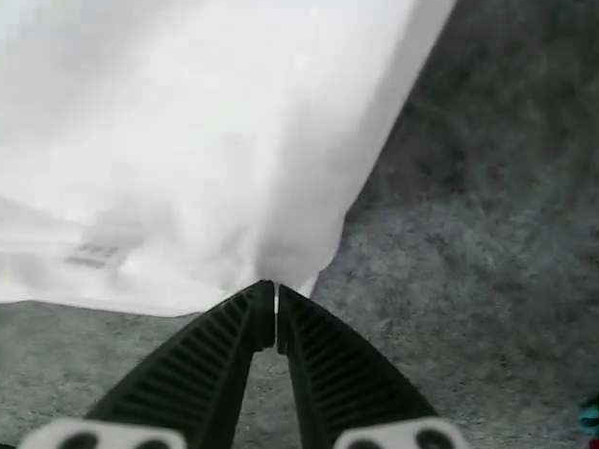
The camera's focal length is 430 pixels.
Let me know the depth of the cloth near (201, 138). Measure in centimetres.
13.3 cm or so.

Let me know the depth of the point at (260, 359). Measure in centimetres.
19.2 cm or so.

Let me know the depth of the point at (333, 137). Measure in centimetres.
12.5 cm or so.

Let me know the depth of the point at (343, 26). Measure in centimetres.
11.2 cm or so.

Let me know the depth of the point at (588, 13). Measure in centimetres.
10.5 cm or so.

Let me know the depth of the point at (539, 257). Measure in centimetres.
14.6 cm or so.

